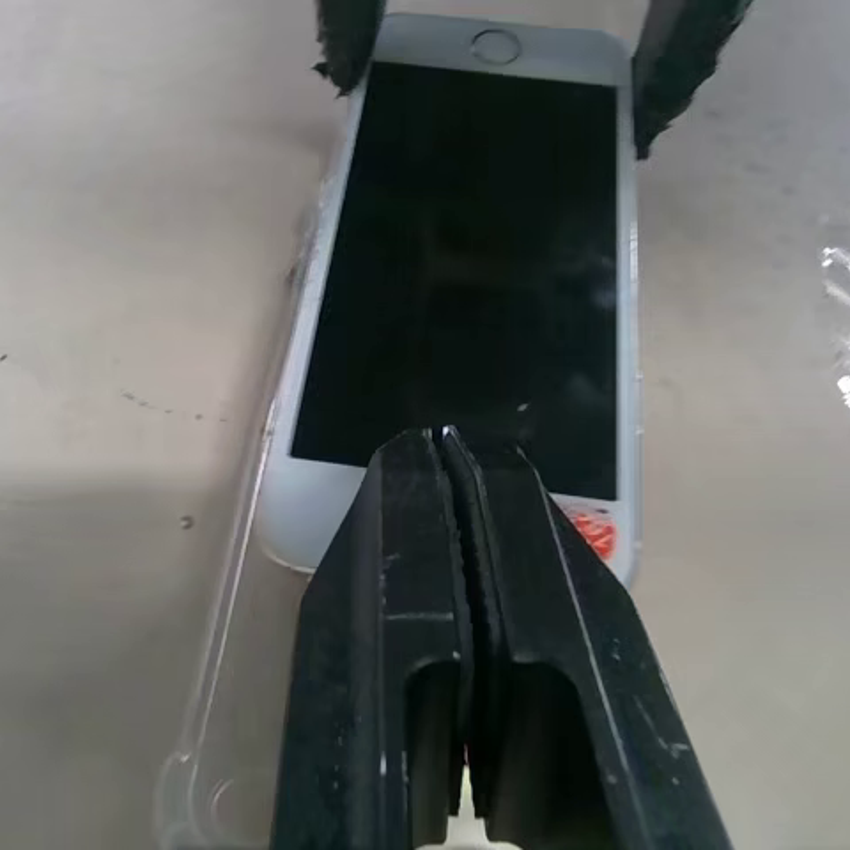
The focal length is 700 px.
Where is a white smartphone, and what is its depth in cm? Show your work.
Location: (468, 287)
Opposite edges: (301, 289), (634, 302)
Span in the image = √((634 − 301)² + (302 − 289)²) = 333 px
True span ≈ 5.5 cm
Distance from the camera = focal length × true span ÷ span in the image = 700 × 5.5 ÷ 333 = 11.6 cm
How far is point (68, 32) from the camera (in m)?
0.157
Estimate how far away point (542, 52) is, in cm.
13.5
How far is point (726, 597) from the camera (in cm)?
10.3
